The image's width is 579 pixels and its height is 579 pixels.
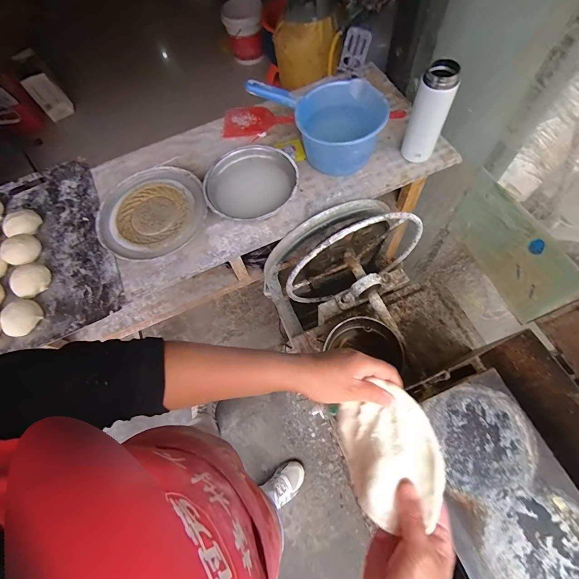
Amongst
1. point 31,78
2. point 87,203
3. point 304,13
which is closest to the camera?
point 87,203

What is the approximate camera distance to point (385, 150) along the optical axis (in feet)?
2.357

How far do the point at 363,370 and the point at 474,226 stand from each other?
1.870ft

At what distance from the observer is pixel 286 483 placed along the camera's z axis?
1.127 meters

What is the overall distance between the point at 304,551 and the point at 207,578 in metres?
1.134

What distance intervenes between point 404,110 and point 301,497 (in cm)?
128.5

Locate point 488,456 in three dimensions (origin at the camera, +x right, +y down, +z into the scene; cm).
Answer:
(29.2, 24.5, 46.0)

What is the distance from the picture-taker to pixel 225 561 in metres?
0.272

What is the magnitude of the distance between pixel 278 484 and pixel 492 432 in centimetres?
87.9

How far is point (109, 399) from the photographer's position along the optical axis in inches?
12.63

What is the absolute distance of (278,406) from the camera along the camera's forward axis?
1.269 m

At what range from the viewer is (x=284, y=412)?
1.262 meters

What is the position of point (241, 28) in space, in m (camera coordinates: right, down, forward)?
(-0.297, -1.604, 1.929)

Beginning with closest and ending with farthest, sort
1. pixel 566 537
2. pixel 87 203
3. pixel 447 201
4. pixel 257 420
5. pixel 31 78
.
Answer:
pixel 566 537 → pixel 87 203 → pixel 447 201 → pixel 257 420 → pixel 31 78

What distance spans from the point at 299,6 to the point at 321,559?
2.279 m

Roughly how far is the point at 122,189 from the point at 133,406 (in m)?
0.552

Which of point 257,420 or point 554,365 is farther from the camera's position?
point 257,420

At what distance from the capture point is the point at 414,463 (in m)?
0.328

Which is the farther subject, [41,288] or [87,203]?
[87,203]

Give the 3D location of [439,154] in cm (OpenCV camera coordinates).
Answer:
(33.3, -29.9, 69.7)

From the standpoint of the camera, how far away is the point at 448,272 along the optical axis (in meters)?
0.911

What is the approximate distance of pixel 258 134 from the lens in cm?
76.4

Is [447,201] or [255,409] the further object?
[255,409]
